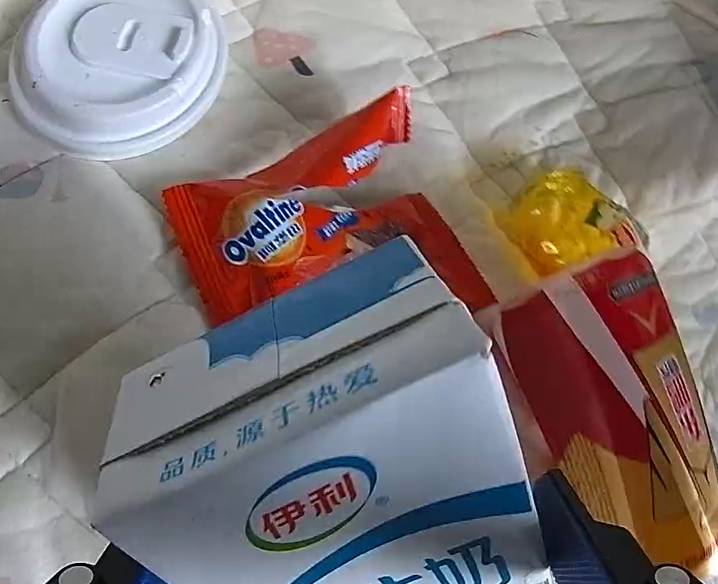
<question>At what distance from the camera does the orange Ovaltine wrapper at (282, 226) appear? (Unit: inches) Return JSON.</question>
<answer>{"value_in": 6.7}</answer>
<question>I need to know: is the white cup lid at (117, 72) nearer the camera than the surface at (672, 86) is? Return JSON.</question>
<answer>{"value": true}</answer>
<question>How far back from the lens is the snack package at (616, 372)? (Unit: inches) Return JSON.</question>
<answer>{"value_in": 6.4}</answer>
<question>Of the two, the surface at (487, 199) and the surface at (46, 40), which one is farther back? Return JSON.</question>
<answer>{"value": "surface at (487, 199)"}</answer>
